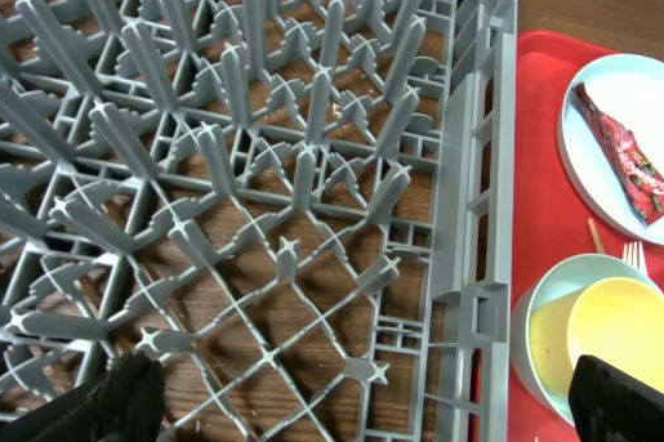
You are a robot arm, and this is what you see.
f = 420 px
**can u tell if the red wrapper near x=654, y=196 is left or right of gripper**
Right.

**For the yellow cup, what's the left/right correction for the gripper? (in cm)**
Right by 14.0cm.

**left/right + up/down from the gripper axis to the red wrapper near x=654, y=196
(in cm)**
Right by 24.7cm, down by 5.8cm.

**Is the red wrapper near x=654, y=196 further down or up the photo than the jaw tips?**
Up.

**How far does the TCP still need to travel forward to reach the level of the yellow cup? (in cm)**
11.7cm.

